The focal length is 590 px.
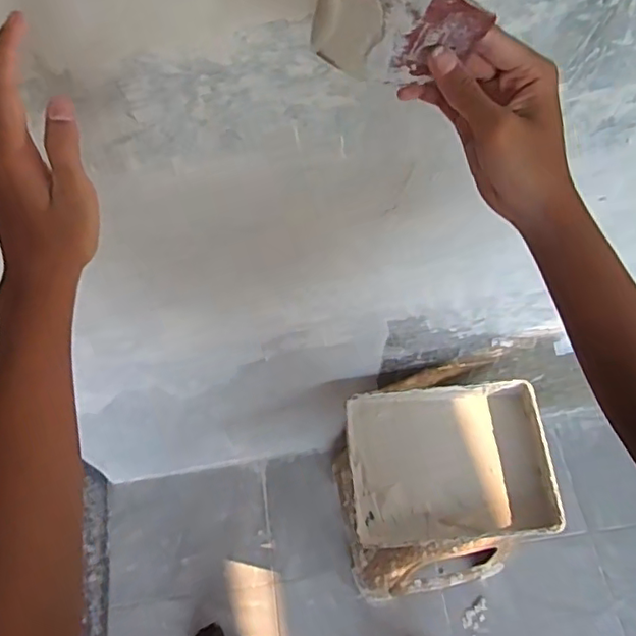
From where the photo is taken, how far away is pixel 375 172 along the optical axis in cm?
63.1

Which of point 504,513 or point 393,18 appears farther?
point 504,513

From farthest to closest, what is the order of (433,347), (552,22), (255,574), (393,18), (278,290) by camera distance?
1. (255,574)
2. (433,347)
3. (278,290)
4. (552,22)
5. (393,18)

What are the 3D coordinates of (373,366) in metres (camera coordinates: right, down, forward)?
(0.106, 0.092, 1.118)

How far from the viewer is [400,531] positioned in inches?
40.16

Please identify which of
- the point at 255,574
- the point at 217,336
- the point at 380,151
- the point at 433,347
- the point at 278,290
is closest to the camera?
the point at 380,151

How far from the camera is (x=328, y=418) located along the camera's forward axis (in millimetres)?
1525

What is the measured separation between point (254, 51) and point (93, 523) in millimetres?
1374

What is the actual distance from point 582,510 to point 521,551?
0.18 m

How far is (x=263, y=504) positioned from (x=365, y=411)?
0.52 meters

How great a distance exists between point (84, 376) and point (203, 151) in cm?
50.8

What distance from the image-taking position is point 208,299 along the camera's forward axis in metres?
0.82

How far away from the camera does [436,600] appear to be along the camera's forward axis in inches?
53.23

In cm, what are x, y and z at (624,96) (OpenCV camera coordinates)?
(30.1, -21.8, 57.8)

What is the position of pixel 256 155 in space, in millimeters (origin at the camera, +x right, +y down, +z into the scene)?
(-62, -163, 589)

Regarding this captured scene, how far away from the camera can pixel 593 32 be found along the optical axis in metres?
0.51

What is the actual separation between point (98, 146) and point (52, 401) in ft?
0.94

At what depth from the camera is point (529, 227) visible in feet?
1.30

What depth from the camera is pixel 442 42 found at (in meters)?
0.35

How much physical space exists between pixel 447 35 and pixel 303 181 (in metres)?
0.31

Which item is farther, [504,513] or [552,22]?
[504,513]

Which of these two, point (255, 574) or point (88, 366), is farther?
point (255, 574)

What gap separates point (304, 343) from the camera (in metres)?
1.00
